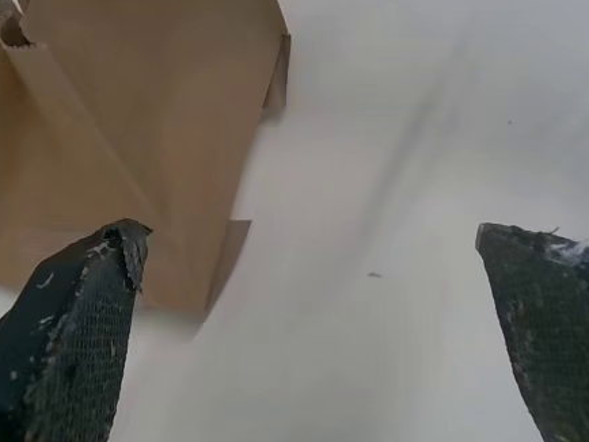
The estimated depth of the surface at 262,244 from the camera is 26.1 cm.
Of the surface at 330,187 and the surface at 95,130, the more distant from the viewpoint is the surface at 330,187.
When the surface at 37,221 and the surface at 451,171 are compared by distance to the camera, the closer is the surface at 37,221.
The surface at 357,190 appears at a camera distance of 29.4 cm.
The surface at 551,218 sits 29.3 cm from the camera.
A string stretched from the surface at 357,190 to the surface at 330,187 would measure 1.5 cm.
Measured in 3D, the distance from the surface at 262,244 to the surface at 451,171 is 12.4 cm.
